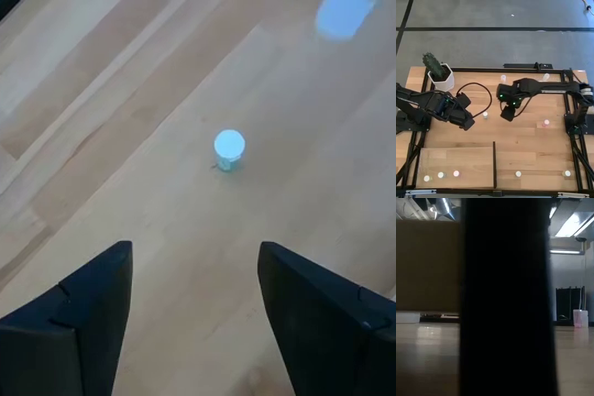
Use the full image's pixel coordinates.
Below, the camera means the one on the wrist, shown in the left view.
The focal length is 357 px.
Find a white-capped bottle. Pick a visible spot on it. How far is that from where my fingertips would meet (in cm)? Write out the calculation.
Where the fingertips would meet: pixel (195, 263), depth ≈ 11.0 cm
White-capped bottle: pixel (229, 148), depth ≈ 31.4 cm
Forward = object depth − fingertip depth = 31.4 − 11.0 = 20.4 cm
Right of the fingertips ≈ 4.9 cm
Down from the fingertips ≈ -6.5 cm
Total distance = √(forward² + right² + down²) = √(20.4² + 4.9² + (-6.5)²) = 22.0 cm
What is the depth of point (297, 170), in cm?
36.3
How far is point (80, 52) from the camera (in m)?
0.415
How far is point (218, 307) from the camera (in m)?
0.355
